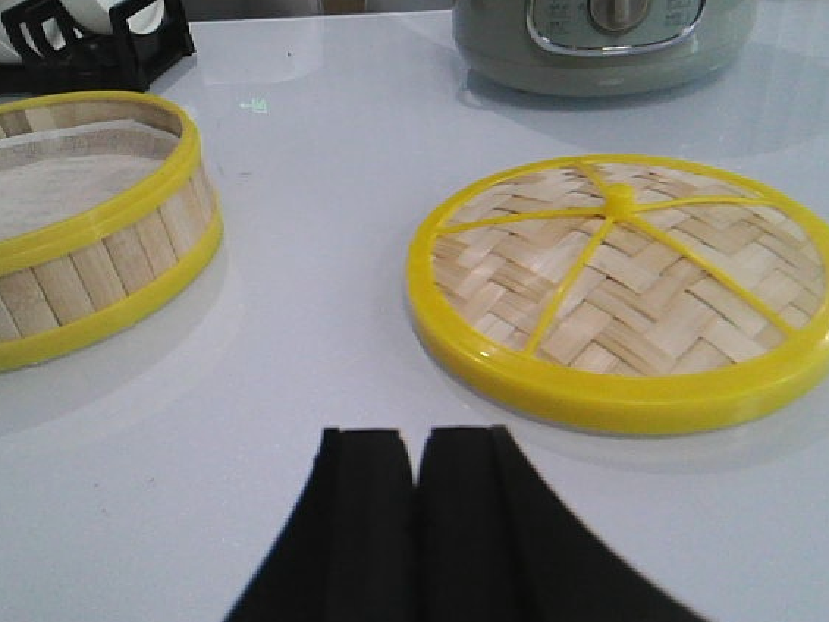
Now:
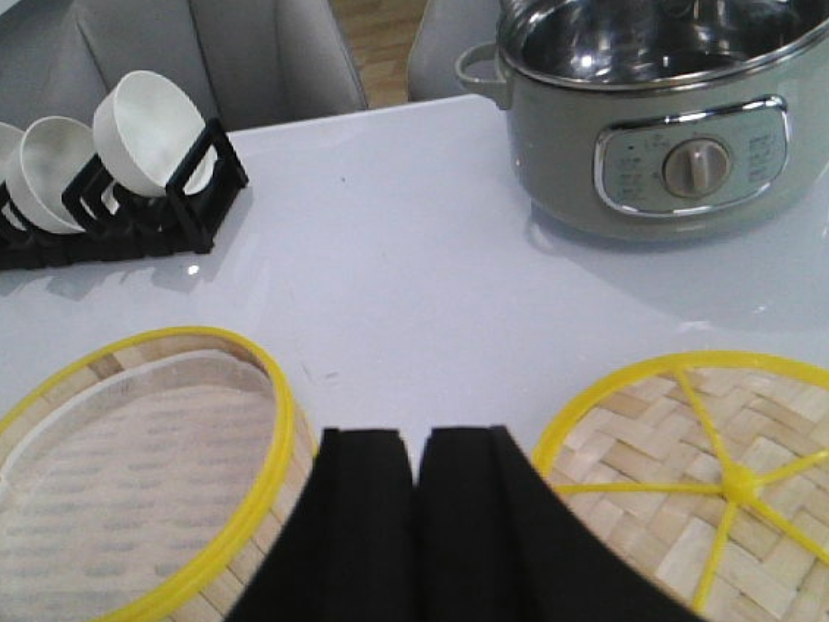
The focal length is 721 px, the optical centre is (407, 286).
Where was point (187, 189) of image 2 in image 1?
[131, 25]
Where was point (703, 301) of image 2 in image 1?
[613, 140]
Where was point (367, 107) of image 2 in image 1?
[323, 13]
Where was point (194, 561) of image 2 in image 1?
[69, 217]
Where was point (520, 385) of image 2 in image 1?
[430, 186]
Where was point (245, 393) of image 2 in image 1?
[154, 161]
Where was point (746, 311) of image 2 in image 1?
[651, 147]
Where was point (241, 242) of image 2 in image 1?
[177, 91]
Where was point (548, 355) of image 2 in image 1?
[461, 169]
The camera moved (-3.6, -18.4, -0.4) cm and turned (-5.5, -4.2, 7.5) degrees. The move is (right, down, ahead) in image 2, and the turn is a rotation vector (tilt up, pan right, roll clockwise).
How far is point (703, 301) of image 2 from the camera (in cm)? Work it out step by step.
In image 1: (613, 140)
Lens distortion: small
With the camera's turn undone = (613, 140) rotated by (5.5, 4.2, -7.5) degrees = (651, 31)
Disparity in y = 31 − 301 = -270 px
Pixels from centre = 31 − 286 = -255 px
Depth = (focal length × move down − pixels from centre × move ahead) ÷ disparity = (721 × (-18.4) − (-255) × (-0.4)) ÷ (-270) = (-13266.4 − 102) ÷ (-270) = -13368.4 ÷ (-270) = 49.5 cm
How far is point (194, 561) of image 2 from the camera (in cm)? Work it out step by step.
In image 1: (69, 217)
Lens distortion: small
With the camera's turn undone = (69, 217) rotated by (5.5, 4.2, -7.5) degrees = (118, 190)
Disparity in y = 190 − 561 = -371 px
Pixels from centre = 190 − 286 = -96 px
Depth = (focal length × move down − pixels from centre × move ahead) ÷ disparity = (721 × (-18.4) − (-96) × (-0.4)) ÷ (-371) = (-13266.4 − 38.4) ÷ (-371) = -13304.8 ÷ (-371) = 35.9 cm
